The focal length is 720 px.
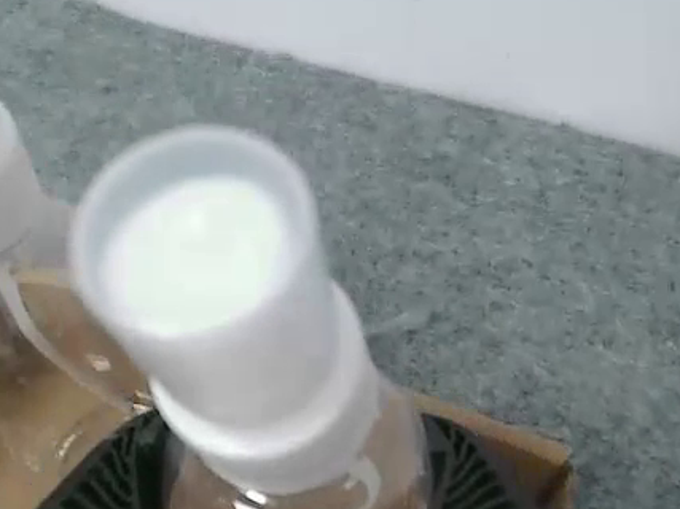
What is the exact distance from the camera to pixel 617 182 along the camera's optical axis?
281 mm

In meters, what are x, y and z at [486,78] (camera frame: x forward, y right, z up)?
(0.304, 0.061, 0.073)

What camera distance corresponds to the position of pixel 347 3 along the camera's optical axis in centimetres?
30.5

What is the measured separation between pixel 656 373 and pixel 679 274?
0.044 meters

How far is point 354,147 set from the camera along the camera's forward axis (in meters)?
0.296

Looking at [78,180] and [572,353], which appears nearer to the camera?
[572,353]

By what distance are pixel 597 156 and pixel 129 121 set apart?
0.193 meters

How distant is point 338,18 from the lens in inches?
12.27

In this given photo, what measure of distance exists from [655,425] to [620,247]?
0.231 feet

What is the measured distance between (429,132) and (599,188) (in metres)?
0.071

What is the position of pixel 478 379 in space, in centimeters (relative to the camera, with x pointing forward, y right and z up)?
(22.2, 4.3, -3.9)

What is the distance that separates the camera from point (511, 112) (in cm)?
30.9

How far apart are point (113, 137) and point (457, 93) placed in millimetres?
147

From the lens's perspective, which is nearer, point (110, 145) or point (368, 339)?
point (368, 339)

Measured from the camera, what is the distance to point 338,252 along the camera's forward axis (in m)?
0.257

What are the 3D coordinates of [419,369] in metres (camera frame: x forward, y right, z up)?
(0.225, 0.025, -0.036)

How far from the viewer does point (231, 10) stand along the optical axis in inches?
12.97

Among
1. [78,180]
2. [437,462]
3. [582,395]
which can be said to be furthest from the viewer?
[78,180]

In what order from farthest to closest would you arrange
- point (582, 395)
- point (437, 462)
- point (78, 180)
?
point (78, 180), point (582, 395), point (437, 462)

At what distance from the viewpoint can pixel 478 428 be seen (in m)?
0.156

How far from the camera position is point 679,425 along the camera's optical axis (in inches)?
8.40

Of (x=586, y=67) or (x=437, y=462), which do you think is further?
(x=586, y=67)

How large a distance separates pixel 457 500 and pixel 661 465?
0.424 ft
